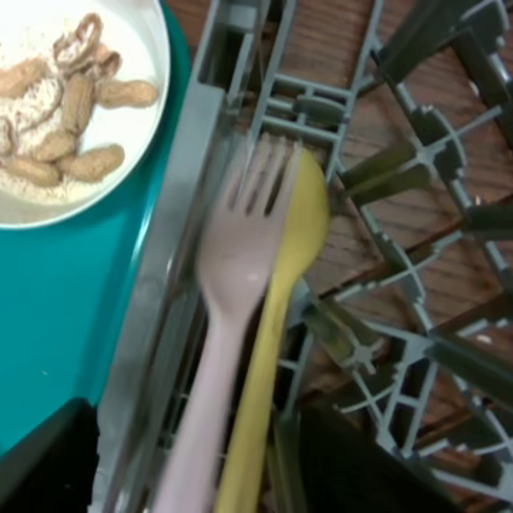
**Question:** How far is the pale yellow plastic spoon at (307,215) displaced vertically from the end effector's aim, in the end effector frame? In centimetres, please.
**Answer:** Up 1.1 cm

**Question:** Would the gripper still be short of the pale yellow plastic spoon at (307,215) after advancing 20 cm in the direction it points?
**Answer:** No

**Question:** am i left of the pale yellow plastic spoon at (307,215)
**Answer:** Yes

